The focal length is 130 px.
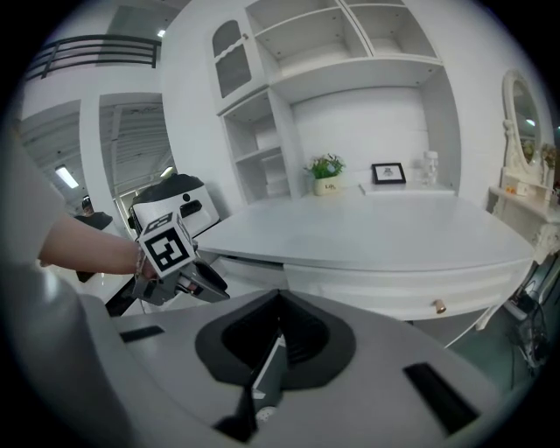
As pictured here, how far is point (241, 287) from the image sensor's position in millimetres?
446

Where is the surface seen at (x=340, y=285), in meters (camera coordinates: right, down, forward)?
(0.096, 0.100, 0.195)

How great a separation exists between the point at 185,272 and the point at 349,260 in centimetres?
26.0

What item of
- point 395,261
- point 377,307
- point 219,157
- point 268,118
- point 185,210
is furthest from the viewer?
point 219,157

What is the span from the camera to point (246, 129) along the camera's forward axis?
0.65 metres

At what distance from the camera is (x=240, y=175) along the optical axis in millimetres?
622

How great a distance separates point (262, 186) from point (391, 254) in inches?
29.51

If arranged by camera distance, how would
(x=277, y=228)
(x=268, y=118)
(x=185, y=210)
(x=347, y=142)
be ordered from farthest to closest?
(x=185, y=210) > (x=268, y=118) > (x=347, y=142) > (x=277, y=228)

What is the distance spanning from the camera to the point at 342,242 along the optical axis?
223 millimetres

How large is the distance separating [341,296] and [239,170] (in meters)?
0.66

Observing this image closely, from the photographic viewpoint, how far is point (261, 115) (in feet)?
1.99

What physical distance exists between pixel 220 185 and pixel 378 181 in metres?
1.11

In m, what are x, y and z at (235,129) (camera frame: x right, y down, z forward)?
(-0.241, -0.498, 0.576)

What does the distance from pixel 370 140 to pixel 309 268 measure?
2.242 ft

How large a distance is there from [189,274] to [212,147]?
107.4cm

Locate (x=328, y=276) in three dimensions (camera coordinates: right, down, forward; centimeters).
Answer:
(7.4, 8.2, 19.6)

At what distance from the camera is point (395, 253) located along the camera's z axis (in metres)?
0.16

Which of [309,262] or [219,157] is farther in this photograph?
[219,157]

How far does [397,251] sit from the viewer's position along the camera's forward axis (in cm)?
16.4

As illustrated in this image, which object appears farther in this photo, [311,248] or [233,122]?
[233,122]

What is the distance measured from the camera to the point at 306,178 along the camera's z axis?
0.69 meters

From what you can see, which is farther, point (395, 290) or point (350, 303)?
point (350, 303)

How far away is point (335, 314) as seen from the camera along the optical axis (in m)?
0.07
